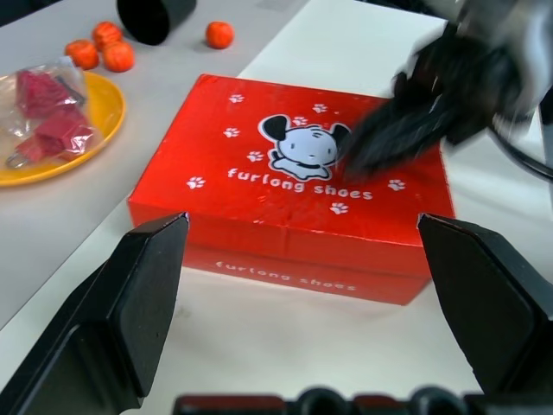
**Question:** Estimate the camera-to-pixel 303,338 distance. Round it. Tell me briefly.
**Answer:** About 24 cm.

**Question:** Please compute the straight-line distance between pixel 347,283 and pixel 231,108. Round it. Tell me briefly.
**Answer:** 17 cm or so.

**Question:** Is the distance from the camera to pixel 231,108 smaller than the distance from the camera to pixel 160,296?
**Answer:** No.

